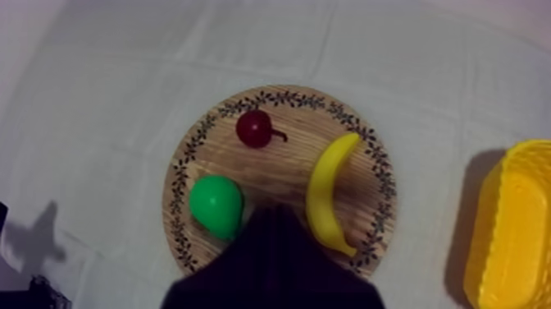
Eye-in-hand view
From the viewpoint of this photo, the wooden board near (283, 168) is 41 cm away.
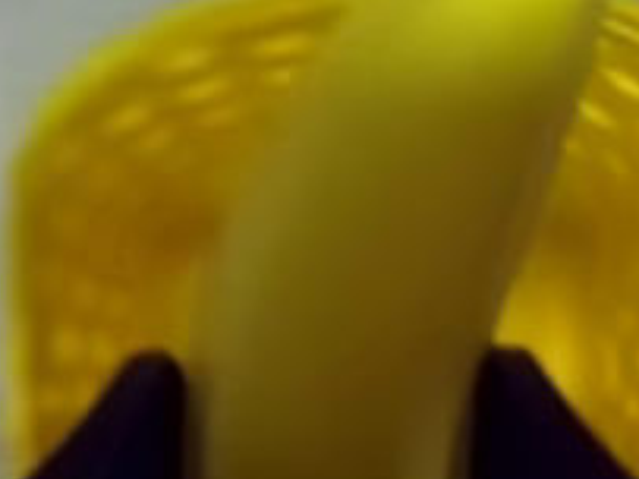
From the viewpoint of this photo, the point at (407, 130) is 12 cm away.
